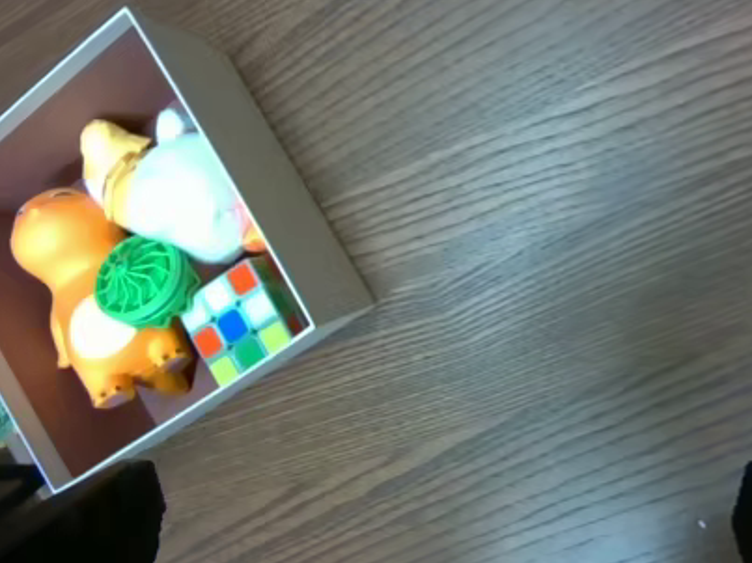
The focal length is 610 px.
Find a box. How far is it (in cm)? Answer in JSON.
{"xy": [139, 68], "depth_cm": 34.6}
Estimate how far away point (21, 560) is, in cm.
6.7
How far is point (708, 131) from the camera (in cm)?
33.2
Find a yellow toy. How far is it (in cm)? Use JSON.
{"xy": [122, 358], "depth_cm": 35.3}
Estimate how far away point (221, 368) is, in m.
0.344
